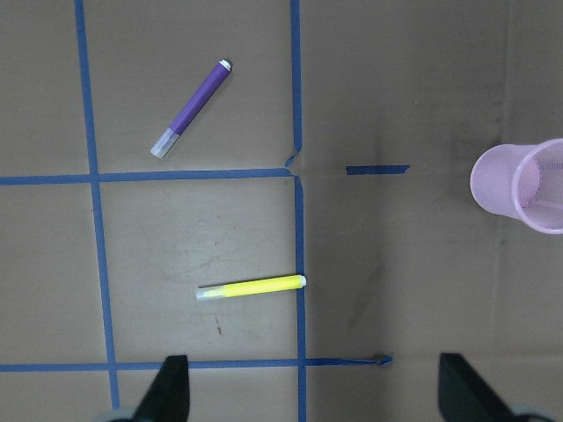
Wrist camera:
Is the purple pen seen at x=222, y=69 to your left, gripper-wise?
yes

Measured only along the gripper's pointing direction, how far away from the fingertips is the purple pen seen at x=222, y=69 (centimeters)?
approximately 31.1cm

